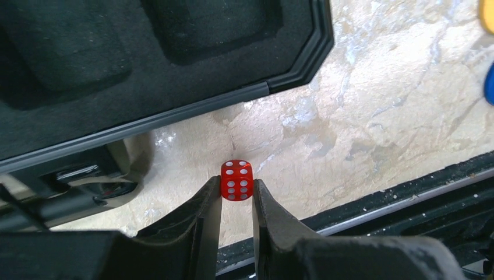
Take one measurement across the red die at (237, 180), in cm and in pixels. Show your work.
Actual span ≈ 1.8 cm
Edges: (221, 180), (253, 180)
Span in the image = 253 − 221 = 32 px
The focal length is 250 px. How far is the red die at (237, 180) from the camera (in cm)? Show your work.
Depth = focal length × actual span / span in the image = 250 × 1.8 / 32 = 14.1 cm
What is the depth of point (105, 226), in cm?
17.0
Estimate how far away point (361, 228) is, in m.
0.220
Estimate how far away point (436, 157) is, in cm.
19.2
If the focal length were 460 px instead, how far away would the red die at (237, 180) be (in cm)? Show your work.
Depth = focal length × actual span / span in the image = 460 × 1.8 / 32 = 25.9 cm
